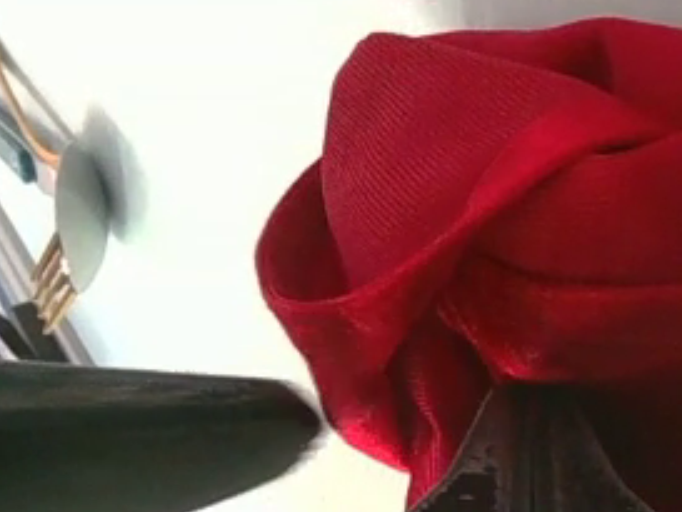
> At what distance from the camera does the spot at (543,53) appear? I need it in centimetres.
The camera is 12.0 cm from the spot at (543,53).
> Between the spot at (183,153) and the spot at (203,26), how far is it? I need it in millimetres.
I get 46 mm.
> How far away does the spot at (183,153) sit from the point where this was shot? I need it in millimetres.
It's roughly 274 mm from the lens.
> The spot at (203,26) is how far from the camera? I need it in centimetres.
It's 23.5 cm away.
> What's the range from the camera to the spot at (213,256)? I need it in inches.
It's about 11.0 in away.
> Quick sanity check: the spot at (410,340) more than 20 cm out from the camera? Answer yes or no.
no
